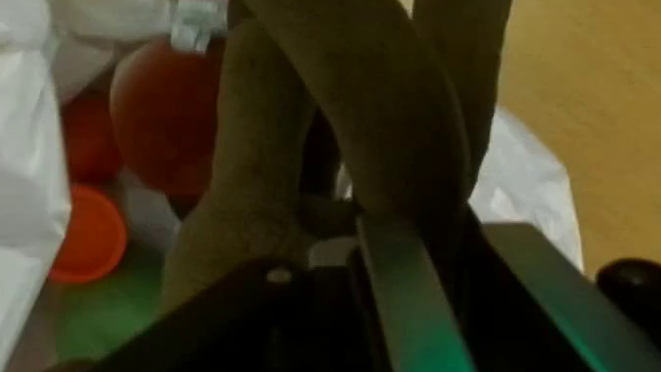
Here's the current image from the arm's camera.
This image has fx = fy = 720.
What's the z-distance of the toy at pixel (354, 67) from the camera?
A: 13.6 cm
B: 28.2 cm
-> A
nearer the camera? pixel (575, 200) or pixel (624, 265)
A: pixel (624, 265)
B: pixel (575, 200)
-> A
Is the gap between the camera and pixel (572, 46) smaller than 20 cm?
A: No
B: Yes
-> A
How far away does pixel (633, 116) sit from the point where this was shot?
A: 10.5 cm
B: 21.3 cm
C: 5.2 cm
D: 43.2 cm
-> D
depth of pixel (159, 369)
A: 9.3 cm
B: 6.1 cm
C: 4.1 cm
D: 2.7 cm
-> A
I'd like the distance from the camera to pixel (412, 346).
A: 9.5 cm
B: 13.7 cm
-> A
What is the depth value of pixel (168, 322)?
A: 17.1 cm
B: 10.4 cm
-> B
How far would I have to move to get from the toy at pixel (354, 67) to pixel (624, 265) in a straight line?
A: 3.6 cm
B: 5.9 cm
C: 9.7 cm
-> B
